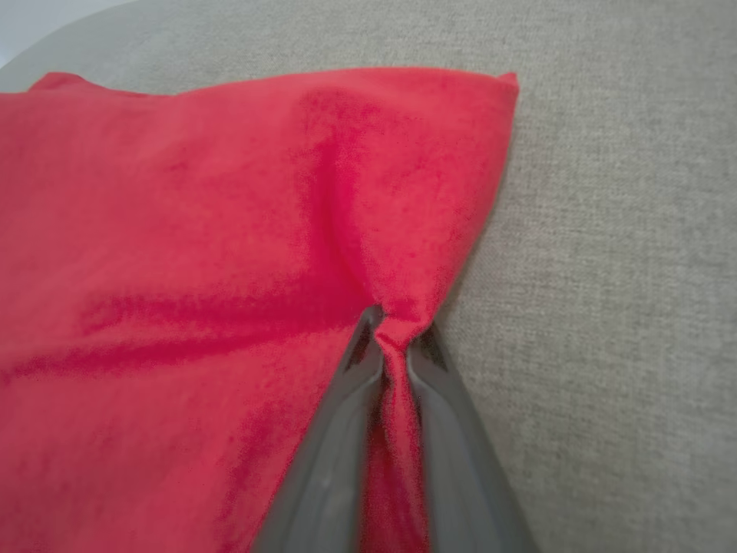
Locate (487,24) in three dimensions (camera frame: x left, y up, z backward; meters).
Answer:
(-0.048, 0.101, -0.153)

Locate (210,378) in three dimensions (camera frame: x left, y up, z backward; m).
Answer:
(0.043, -0.028, -0.108)

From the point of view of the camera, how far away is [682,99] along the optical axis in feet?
0.339

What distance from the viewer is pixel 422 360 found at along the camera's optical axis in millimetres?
81

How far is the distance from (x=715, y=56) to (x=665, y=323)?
3.71 inches

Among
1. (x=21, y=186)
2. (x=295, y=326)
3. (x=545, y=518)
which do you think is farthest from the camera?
(x=21, y=186)

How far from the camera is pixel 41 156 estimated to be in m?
0.159

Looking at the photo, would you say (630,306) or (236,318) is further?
(236,318)

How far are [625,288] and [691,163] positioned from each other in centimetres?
4.2

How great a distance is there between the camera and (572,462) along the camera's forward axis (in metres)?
0.072

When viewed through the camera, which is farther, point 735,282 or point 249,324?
point 249,324

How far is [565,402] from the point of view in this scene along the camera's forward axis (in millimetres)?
78

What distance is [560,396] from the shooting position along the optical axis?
0.258 ft

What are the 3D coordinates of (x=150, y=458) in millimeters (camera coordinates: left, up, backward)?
(55, -46, -97)

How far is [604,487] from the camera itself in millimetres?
68

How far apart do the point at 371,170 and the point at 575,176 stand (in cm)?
5.7

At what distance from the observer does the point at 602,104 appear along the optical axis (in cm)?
11.2

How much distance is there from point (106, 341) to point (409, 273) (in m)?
0.090

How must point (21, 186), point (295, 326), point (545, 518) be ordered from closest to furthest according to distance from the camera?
point (545, 518)
point (295, 326)
point (21, 186)

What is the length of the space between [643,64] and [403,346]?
0.392ft

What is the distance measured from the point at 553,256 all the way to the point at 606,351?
27mm

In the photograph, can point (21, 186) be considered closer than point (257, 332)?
No

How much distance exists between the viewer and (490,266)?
9.8 centimetres
